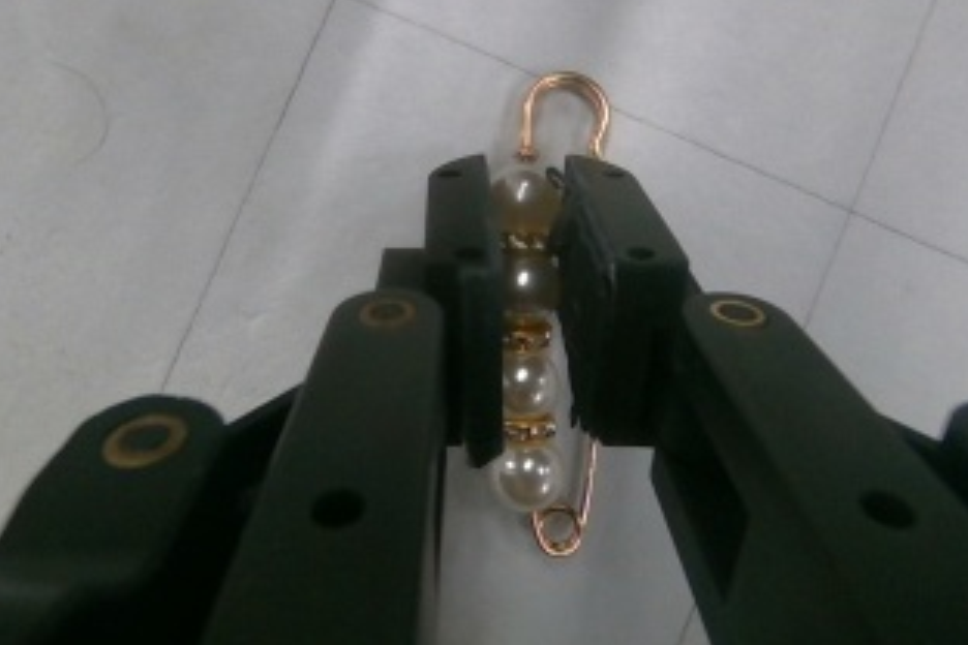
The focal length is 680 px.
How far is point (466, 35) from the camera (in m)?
0.111
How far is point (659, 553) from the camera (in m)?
0.110
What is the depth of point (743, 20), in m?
0.112
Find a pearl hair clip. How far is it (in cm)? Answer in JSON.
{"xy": [528, 472], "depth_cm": 10.2}
